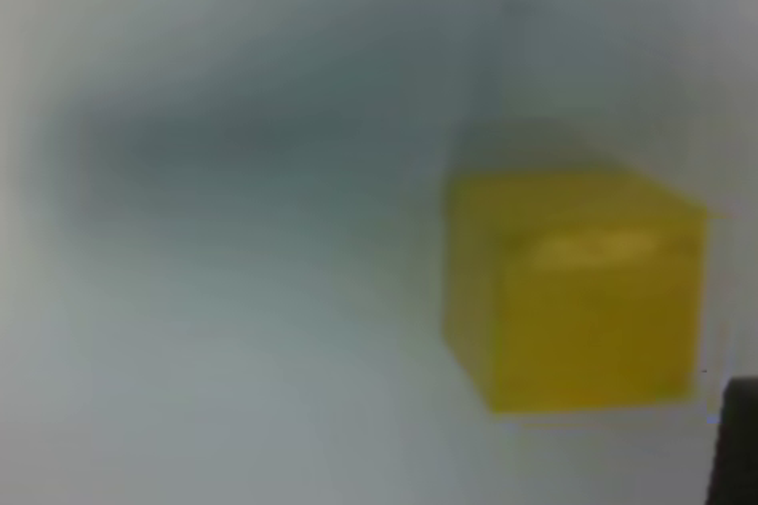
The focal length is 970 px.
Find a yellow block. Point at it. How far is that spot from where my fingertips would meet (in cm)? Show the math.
Where the fingertips would meet: pixel (320, 437), depth ≈ 12.0 cm
Yellow block: pixel (576, 266), depth ≈ 19.1 cm
Ahead = object depth - fingertip depth = 19.1 - 12.0 = 7.1 cm
Right of the fingertips ≈ 5.1 cm
Down from the fingertips ≈ -1.6 cm
Straight-line distance = √(ahead² + right² + down²) = √(7.1² + 5.1² + (-1.6)²) = 8.9 cm
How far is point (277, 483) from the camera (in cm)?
23.7
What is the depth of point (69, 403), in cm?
22.8
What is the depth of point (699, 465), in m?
0.25
